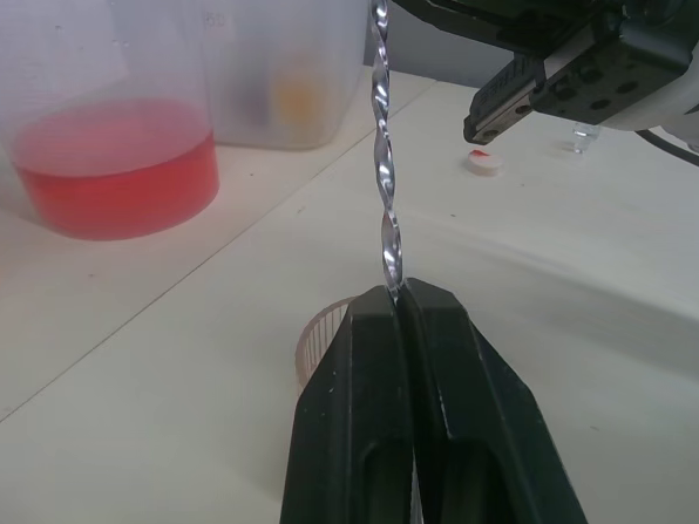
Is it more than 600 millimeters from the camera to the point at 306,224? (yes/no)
No.
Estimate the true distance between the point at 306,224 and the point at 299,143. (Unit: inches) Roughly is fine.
5
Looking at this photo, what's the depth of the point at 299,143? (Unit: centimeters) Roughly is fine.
51
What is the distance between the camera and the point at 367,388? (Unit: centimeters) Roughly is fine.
6
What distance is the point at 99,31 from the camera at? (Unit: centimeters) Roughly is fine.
31
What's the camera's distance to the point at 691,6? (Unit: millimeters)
121
